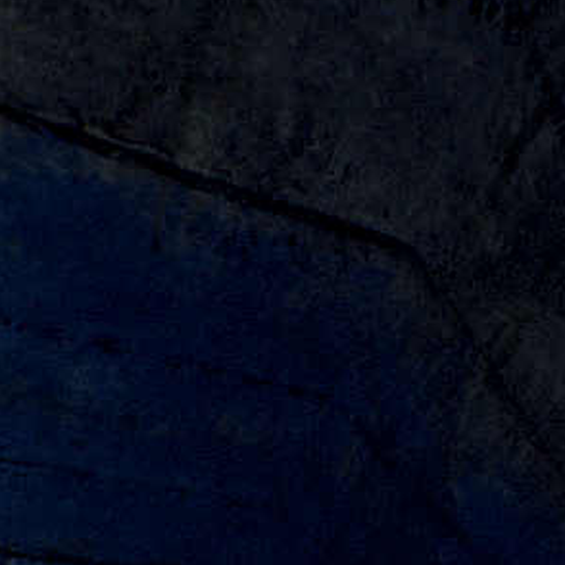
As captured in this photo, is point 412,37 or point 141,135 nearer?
point 412,37

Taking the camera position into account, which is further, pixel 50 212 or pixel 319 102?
pixel 50 212

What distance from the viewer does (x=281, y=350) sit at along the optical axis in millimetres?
1054

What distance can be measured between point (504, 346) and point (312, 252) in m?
0.39

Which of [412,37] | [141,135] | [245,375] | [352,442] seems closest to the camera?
[412,37]

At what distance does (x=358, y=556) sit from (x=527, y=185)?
37.6 inches

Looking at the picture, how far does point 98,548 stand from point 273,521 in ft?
1.28

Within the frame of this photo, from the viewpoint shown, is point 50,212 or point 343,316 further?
point 343,316

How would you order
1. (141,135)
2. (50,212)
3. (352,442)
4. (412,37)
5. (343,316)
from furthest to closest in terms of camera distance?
(352,442), (343,316), (50,212), (141,135), (412,37)

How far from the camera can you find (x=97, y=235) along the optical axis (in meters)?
0.95

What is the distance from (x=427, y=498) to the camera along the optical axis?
1.27m

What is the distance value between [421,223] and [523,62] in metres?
0.25

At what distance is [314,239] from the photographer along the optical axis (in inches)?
37.1

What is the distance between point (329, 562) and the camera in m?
1.40

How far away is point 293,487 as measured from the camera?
4.09 feet

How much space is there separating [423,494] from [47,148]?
3.13 ft

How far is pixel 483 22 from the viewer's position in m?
0.78

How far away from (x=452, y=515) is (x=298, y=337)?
62 centimetres

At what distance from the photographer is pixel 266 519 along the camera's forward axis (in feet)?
4.28

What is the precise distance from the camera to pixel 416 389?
110cm

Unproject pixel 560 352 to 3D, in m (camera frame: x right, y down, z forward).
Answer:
(0.51, 0.13, 1.05)

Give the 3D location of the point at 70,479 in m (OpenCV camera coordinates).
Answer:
(-0.41, 0.39, 1.23)

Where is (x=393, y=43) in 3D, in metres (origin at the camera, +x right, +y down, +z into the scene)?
(0.14, -0.29, 0.80)
